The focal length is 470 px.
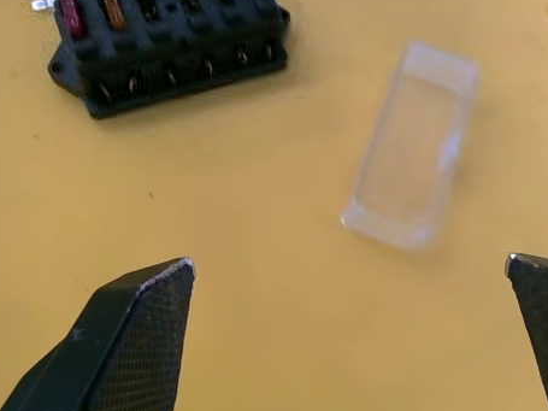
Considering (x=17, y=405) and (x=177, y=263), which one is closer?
(x=17, y=405)

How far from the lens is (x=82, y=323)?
0.230 feet

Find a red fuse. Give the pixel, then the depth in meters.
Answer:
(69,15), 0.196 meters

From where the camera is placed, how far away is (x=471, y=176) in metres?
0.204

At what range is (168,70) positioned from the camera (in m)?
0.209

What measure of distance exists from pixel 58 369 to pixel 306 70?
0.191 metres

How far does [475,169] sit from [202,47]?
128 millimetres

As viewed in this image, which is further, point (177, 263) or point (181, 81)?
point (181, 81)

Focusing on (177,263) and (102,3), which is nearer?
(177,263)

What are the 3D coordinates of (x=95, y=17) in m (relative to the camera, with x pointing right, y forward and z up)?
(-0.070, 0.200, 0.074)

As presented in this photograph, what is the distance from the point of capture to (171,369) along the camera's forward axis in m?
0.089

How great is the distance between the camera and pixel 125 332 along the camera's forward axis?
0.069 metres

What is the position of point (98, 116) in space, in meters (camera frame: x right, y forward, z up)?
(-0.073, 0.209, 0.037)

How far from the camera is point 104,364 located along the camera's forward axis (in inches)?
2.47

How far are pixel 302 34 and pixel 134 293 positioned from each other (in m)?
0.192

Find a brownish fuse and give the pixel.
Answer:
(111,7)

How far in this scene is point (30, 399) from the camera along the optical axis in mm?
59

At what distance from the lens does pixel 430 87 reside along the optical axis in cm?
22.5
